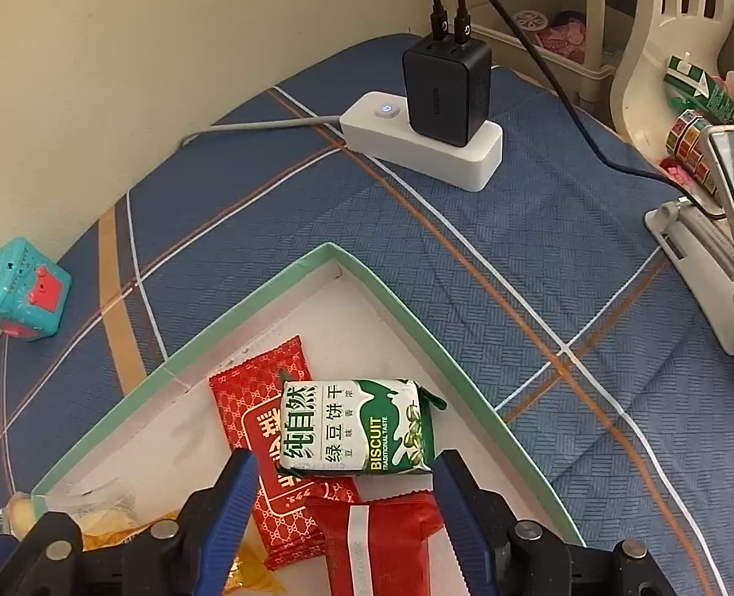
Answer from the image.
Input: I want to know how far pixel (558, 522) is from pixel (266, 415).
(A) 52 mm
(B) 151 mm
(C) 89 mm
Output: (B) 151 mm
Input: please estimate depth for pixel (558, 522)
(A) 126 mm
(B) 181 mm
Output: (A) 126 mm
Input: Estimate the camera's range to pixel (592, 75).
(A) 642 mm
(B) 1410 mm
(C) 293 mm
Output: (C) 293 mm
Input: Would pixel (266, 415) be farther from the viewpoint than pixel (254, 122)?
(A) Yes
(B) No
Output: (B) No
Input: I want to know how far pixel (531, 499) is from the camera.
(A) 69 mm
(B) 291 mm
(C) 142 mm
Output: (C) 142 mm
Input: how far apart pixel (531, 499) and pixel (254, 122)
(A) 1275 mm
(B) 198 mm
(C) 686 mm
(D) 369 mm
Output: (D) 369 mm
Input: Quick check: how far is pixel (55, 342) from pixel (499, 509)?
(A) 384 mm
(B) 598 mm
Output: (A) 384 mm
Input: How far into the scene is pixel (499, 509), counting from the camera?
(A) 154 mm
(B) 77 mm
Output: (B) 77 mm
